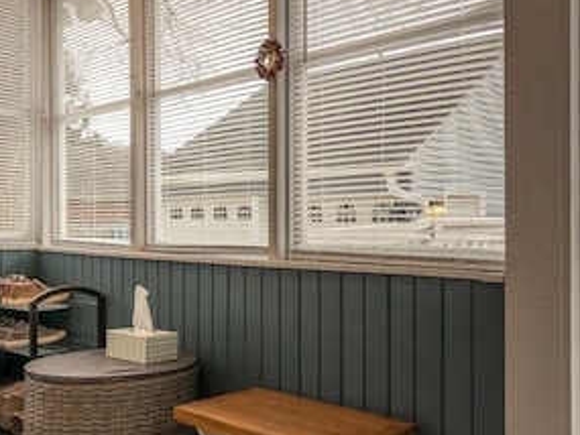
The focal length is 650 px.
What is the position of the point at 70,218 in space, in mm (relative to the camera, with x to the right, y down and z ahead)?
(-1227, 15, 3885)

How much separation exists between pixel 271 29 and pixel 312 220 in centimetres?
75

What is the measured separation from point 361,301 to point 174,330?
1.11 m

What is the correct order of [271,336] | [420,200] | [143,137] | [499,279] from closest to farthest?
1. [499,279]
2. [420,200]
3. [271,336]
4. [143,137]

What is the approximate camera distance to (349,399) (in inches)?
83.8

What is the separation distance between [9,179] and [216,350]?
200cm

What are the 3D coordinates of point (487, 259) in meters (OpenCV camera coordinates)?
(0.59, 0.12, 1.87)

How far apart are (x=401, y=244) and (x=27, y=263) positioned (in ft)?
8.61

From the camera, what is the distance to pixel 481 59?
1932 mm

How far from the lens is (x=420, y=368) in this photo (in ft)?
6.31

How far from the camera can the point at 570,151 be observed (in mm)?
1582

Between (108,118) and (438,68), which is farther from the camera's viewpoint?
(108,118)

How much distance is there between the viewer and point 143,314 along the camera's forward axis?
2.63 meters

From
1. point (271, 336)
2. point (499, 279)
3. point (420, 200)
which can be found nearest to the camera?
point (499, 279)

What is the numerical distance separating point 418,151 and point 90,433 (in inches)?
57.4

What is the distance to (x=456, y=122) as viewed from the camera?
1.98 metres

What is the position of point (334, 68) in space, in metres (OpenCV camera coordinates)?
(0.17, -0.54, 2.37)

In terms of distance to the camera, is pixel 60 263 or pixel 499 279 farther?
pixel 60 263

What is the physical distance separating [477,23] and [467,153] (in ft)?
1.28

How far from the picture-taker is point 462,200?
76.8 inches

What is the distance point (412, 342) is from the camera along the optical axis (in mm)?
1946

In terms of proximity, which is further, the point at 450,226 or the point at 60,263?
the point at 60,263

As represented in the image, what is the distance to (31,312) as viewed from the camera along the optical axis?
3.16 meters
